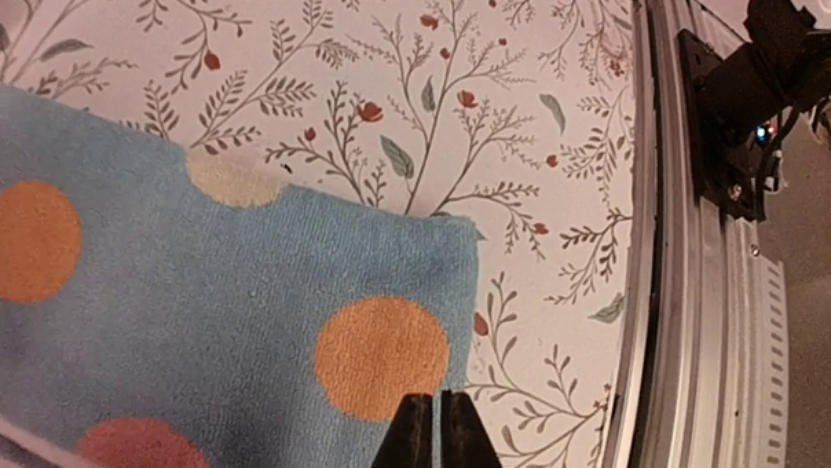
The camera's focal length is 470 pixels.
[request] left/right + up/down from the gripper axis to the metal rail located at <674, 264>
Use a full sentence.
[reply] In the gripper frame, pointing the fingers straight at the metal rail located at <674, 264> calls for a shift of 14.3 cm right and 7.2 cm down.
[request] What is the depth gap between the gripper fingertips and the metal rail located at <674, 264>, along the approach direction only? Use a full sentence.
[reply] The approach depth from the fingertips to the metal rail located at <674, 264> is about 14.4 cm.
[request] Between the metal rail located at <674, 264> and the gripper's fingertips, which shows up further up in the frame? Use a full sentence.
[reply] The metal rail located at <674, 264> is further up in the frame.
